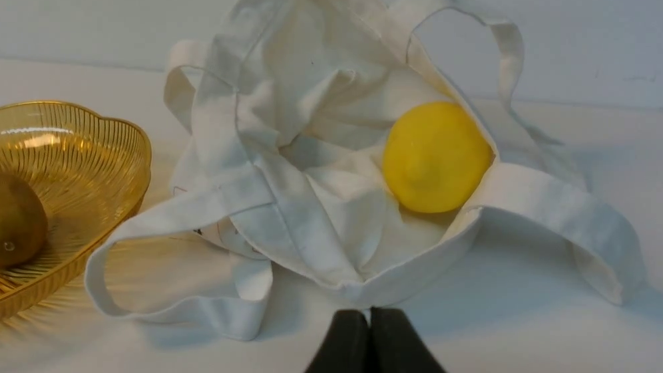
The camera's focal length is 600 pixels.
The camera sees the lemon at x=437, y=156 at a depth of 13 in.
A straight line from the lemon at x=437, y=156 to the spot at x=630, y=323 would be 6 in long.
Seen from the camera, the spot at x=220, y=245 lies at a depth of 14 in.
Measured from the camera, the spot at x=630, y=323 is 13 in away.
The image puts the spot at x=259, y=3 at a depth of 17 in.
Between the spot at x=462, y=171 and the spot at x=541, y=44, the more distant from the lens is the spot at x=541, y=44.
Looking through the camera, the spot at x=209, y=129 is about 14 in away.
